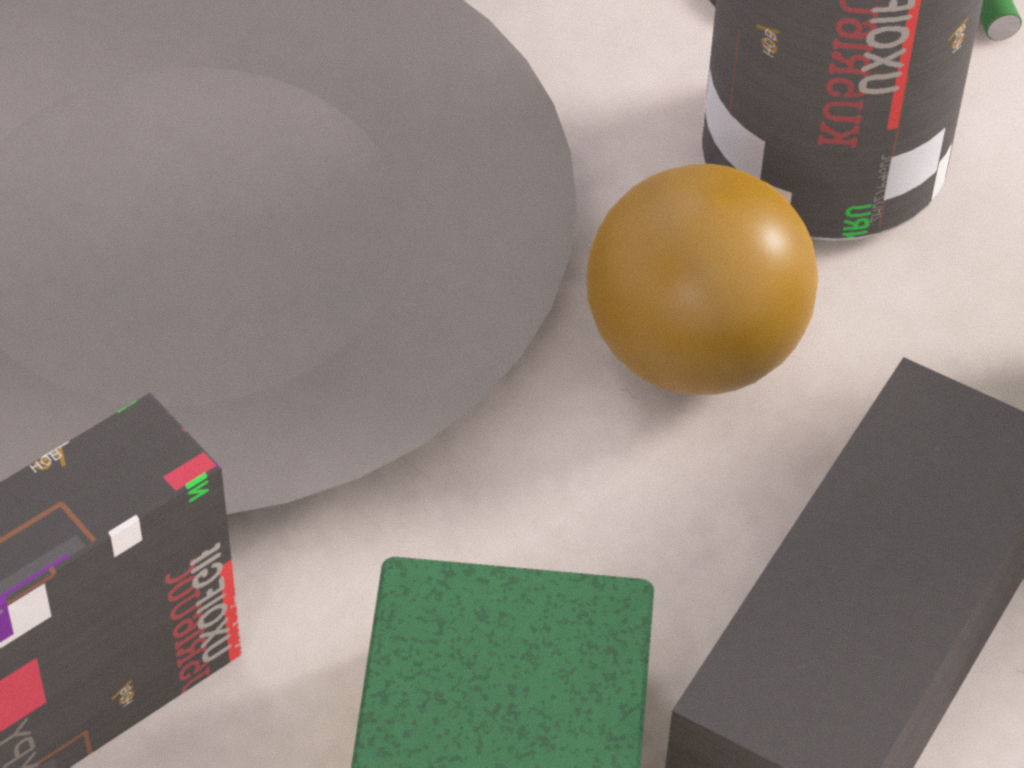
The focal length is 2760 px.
* **depth to the ball at (702,279):** 25.5in.
* **front-most of pixel (24,221), pixel (371,641):** Pixel (371,641).
* **pixel (375,701) compared to pixel (71,45), nearer:** Pixel (375,701).
* **farther from viewpoint pixel (328,298) vs pixel (774,641):** Pixel (328,298).
* **the ball at (702,279) / pixel (375,701) distance:** 5.2in.
* **pixel (262,622) distance from lens:** 25.4in.
